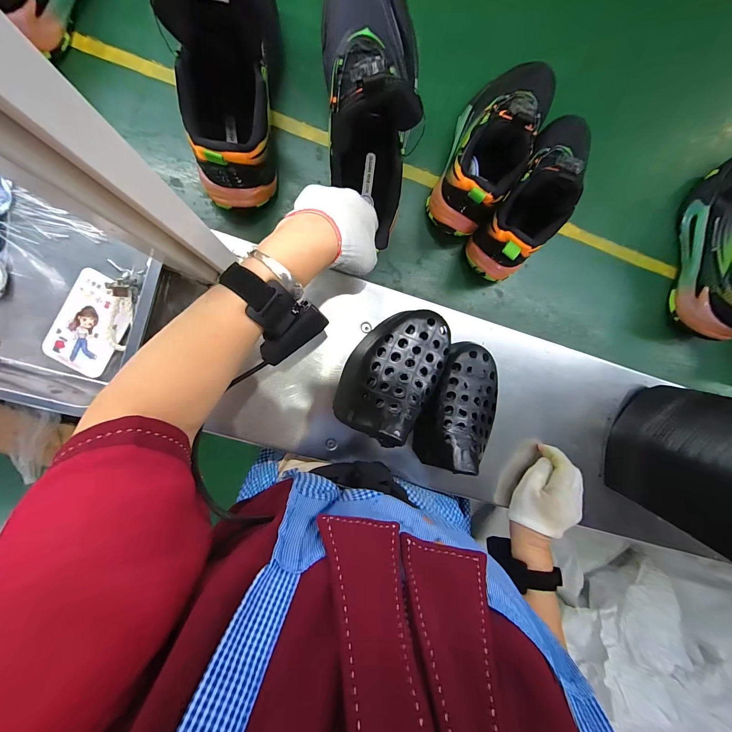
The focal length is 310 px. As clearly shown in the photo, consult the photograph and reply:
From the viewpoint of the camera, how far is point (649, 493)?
386mm

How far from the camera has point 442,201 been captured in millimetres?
393

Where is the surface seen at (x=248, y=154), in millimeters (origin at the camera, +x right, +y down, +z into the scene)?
(-116, -208, 308)

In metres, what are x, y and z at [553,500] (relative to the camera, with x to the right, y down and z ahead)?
(0.230, 0.165, 0.384)

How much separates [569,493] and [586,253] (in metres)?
0.339

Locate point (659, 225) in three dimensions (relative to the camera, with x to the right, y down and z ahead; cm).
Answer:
(47.8, -22.9, 50.8)

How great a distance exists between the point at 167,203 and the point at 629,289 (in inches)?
23.40

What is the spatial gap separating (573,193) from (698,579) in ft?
2.796

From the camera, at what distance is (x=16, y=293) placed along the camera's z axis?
0.358 m

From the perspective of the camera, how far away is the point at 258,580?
16.6cm

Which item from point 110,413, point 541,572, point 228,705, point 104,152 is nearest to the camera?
point 228,705

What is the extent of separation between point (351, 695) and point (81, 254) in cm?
46.7

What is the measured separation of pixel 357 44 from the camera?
29.5 centimetres

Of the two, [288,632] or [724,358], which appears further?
[724,358]

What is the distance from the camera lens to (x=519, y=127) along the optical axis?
318 mm

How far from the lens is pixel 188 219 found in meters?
0.240

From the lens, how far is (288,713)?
0.446 ft

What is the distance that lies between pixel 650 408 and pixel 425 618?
426 millimetres

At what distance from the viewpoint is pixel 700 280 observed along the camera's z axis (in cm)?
44.6

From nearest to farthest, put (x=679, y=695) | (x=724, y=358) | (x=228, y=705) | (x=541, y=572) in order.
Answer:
(x=228, y=705), (x=541, y=572), (x=724, y=358), (x=679, y=695)

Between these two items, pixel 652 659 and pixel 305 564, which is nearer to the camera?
pixel 305 564

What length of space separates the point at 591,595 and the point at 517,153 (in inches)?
30.88

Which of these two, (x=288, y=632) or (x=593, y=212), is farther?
(x=593, y=212)
